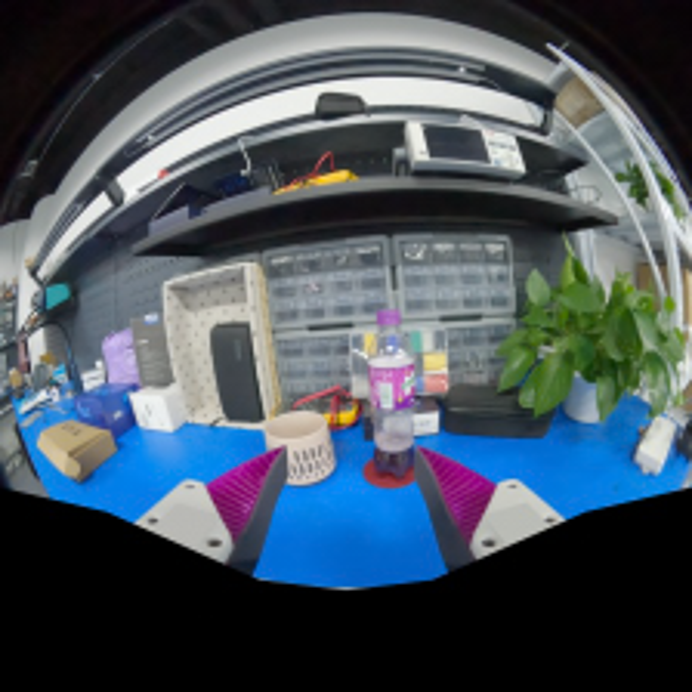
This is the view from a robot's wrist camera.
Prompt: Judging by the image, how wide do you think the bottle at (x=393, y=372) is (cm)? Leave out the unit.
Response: 5.0

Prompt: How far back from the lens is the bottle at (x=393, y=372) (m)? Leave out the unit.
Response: 0.315

